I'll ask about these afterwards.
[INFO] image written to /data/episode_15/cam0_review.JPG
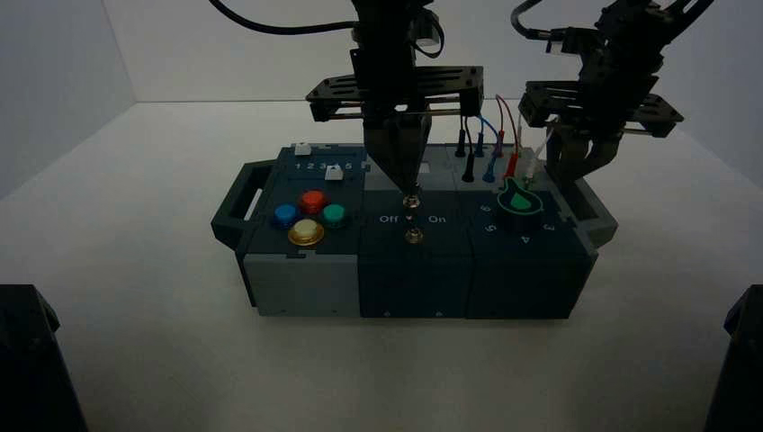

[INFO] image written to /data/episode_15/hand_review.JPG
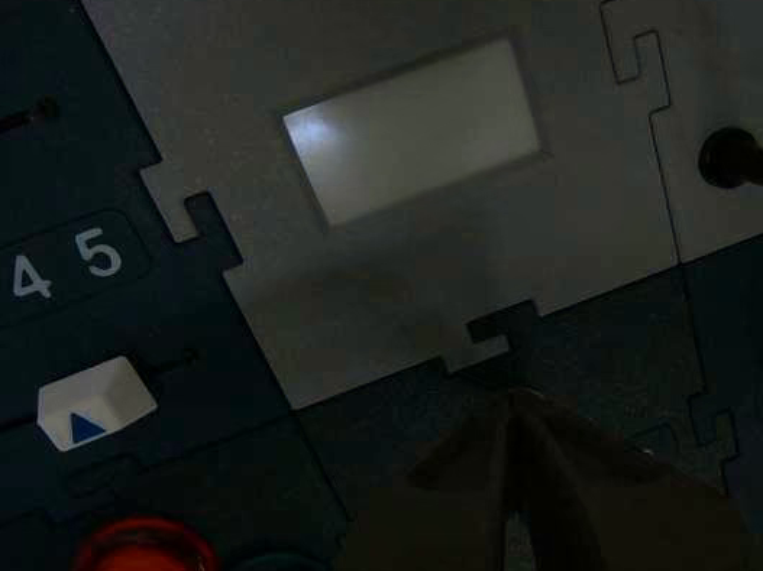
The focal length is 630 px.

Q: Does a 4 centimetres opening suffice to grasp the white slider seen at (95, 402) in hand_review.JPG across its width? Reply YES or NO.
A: YES.
